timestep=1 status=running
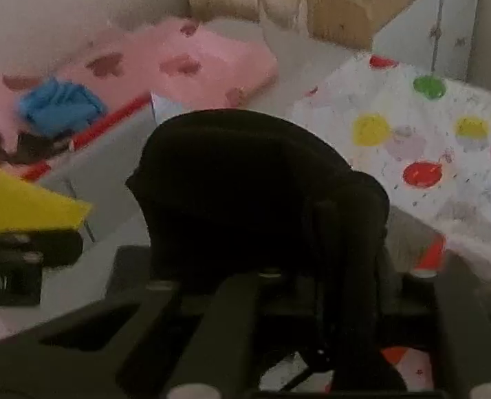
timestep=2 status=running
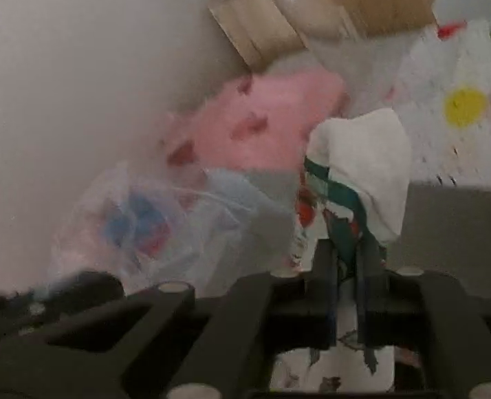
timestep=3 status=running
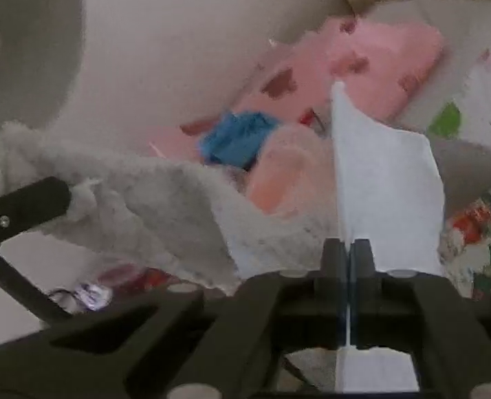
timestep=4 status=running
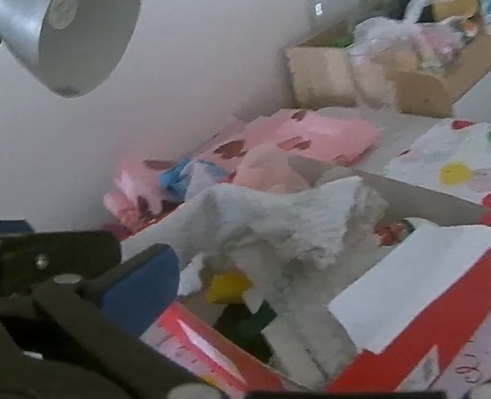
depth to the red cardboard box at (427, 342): 33.7 centimeters
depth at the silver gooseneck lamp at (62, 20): 40.7 centimeters
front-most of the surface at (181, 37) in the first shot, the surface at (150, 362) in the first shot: the surface at (150, 362) in the first shot
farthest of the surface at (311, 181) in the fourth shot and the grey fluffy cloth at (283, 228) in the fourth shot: the surface at (311, 181) in the fourth shot
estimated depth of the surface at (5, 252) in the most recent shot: 15.9 centimeters
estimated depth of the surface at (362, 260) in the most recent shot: 38.5 centimeters
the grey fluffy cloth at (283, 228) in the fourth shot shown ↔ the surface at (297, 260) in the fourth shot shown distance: 2.5 centimeters
